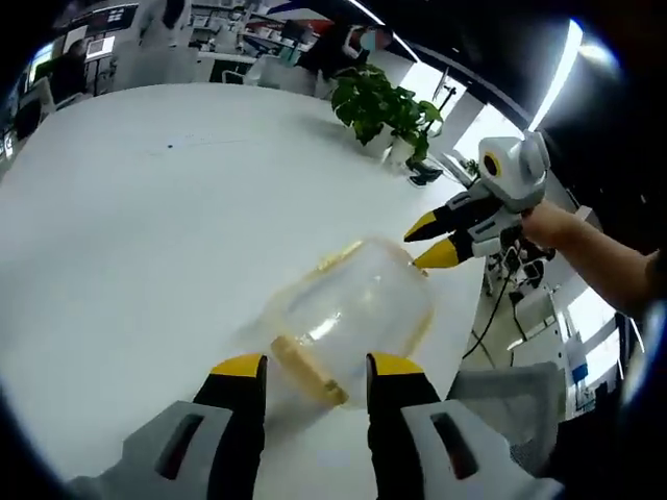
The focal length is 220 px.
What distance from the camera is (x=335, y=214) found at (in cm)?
36.8

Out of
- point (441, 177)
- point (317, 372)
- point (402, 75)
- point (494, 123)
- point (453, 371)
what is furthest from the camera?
point (402, 75)

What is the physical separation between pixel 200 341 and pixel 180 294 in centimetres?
5.0

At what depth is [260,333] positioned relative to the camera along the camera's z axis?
7.64 inches

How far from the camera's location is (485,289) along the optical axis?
8.313ft

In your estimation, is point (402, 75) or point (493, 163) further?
point (402, 75)

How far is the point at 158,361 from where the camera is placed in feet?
0.426

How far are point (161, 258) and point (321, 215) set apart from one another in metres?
0.242

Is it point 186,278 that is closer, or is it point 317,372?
point 317,372

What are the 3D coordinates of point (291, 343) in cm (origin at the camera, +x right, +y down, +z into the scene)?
(-2.1, 5.4, 12.3)

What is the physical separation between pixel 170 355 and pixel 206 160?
30.5 cm

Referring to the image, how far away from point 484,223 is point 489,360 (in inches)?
98.07

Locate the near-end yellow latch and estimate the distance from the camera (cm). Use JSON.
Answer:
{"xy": [309, 366], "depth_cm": 11.8}

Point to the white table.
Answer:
[126,209]

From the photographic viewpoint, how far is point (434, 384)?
0.237m

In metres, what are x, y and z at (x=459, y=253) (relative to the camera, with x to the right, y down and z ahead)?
(0.138, 0.001, 0.200)

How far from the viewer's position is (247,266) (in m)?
0.233

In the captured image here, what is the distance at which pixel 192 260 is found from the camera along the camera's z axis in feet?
0.669

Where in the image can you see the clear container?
[361,311]

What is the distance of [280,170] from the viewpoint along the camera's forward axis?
1.250 feet
